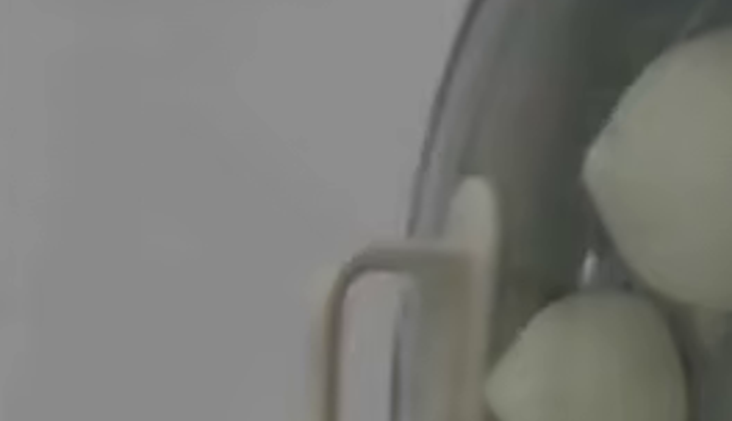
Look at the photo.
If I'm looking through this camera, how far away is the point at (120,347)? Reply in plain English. About 46.2 centimetres from the camera.
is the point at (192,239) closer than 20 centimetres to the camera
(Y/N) N
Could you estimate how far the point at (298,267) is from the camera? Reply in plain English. That's 48.6 centimetres.
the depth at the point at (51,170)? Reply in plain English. 45.9 centimetres or so.
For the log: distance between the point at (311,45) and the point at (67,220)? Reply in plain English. About 15.9 centimetres apart.
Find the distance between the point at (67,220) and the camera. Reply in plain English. I'd say 46.0 centimetres.
